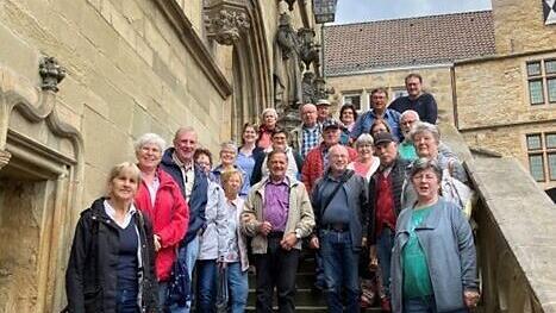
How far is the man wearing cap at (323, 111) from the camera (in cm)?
735.9
